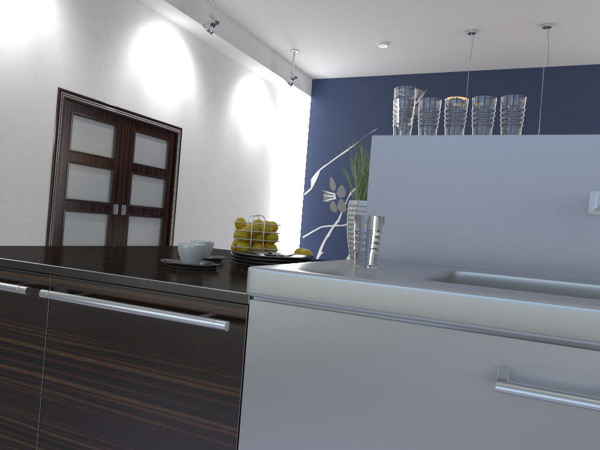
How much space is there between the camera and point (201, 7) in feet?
19.3

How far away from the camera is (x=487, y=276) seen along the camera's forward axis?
1391 mm

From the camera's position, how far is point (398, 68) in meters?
7.86

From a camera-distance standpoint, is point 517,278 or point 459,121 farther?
point 459,121

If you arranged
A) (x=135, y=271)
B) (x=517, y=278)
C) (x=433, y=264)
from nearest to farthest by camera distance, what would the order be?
1. (x=135, y=271)
2. (x=517, y=278)
3. (x=433, y=264)

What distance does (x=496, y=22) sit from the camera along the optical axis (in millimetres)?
5939

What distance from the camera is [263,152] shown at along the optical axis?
8.04 meters

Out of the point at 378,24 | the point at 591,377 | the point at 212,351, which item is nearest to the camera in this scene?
the point at 591,377

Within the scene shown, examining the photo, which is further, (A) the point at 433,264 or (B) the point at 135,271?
(A) the point at 433,264

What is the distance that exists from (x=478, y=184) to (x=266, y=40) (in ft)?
20.2

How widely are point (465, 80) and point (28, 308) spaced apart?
7.55 metres

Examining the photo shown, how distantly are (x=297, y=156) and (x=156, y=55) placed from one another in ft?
12.6

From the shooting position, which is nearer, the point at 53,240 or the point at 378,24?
the point at 53,240

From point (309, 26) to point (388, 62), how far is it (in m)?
1.63

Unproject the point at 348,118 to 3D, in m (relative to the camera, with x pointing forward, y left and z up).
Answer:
(8.47, -0.80, 1.74)

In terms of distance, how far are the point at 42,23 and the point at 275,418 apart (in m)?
4.54

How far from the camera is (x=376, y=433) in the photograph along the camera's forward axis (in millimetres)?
896

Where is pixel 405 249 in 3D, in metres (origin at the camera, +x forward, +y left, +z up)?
(1.59, -0.32, -0.07)

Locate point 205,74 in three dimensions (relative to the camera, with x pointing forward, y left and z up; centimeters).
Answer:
(655, 119, 189)

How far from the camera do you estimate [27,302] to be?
1.27 meters

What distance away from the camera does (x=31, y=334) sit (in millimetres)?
1257

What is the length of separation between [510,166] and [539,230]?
20 cm

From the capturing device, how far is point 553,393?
0.74m
